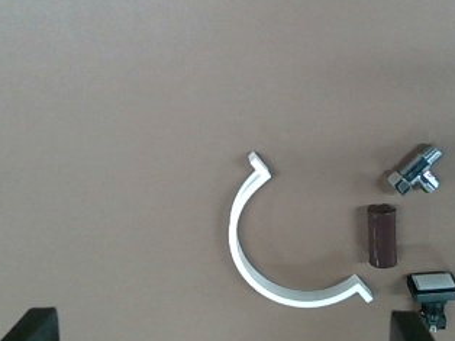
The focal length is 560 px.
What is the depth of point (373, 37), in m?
0.559
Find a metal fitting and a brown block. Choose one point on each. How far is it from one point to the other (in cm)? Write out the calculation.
Metal fitting: pixel (416, 170), depth ≈ 56.7 cm
Brown block: pixel (381, 234), depth ≈ 57.2 cm
Offset across the image ≈ 7.4 cm
Depth offset = 57.2 - 56.7 = 0.5 cm
Total distance = sqrt(offset across the image^2 + depth offset^2) = sqrt(7.4^2 + 0.5^2) = 7.4 cm
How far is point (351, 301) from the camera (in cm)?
61.3
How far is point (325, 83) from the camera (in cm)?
56.7
